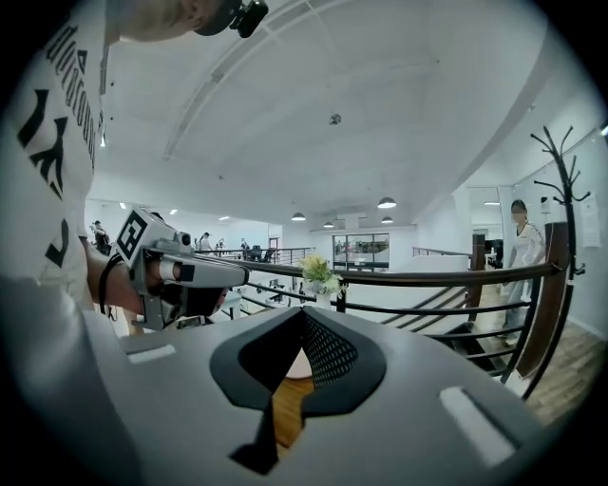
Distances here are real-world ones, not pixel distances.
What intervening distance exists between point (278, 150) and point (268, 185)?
1.66 meters

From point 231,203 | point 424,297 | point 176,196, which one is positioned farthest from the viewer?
point 231,203

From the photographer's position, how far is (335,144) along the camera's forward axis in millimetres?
3009

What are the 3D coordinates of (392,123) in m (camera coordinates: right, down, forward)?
(1.814, -2.349, 2.191)

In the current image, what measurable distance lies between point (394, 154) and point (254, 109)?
3.41 meters

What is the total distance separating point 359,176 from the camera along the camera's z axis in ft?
13.68

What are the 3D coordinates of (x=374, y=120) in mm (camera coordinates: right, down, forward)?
(1394, -2343, 2188)

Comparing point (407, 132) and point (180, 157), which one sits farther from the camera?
point (180, 157)

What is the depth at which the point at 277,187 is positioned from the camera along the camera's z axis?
4868 millimetres

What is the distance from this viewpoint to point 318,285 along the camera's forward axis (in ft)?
2.02

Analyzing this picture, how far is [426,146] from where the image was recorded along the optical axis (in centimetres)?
231.5

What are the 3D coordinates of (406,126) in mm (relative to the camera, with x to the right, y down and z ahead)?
(2134, -2344, 2167)

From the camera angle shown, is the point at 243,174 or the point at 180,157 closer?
the point at 180,157

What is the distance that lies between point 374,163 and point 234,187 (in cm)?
422.2

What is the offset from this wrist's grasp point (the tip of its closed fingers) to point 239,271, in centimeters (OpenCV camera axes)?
(-7.0, -1.4, 5.5)

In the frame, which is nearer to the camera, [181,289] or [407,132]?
[181,289]

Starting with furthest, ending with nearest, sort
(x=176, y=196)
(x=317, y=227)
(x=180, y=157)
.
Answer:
(x=317, y=227), (x=176, y=196), (x=180, y=157)

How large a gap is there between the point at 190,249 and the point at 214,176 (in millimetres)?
4473

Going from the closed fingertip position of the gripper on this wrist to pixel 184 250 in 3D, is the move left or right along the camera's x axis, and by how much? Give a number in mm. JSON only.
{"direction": "left", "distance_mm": 167}

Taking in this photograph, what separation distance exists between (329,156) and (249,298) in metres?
3.66

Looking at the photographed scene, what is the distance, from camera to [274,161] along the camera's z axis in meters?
3.62

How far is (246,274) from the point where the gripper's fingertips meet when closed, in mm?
88

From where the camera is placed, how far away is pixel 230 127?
2.30 m

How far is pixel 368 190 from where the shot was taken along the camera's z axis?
16.052 ft

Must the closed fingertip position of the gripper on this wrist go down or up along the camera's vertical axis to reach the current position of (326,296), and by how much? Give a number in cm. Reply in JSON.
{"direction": "down", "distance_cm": 22.0}

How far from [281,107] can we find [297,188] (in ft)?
10.06

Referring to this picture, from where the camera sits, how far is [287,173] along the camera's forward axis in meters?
4.16
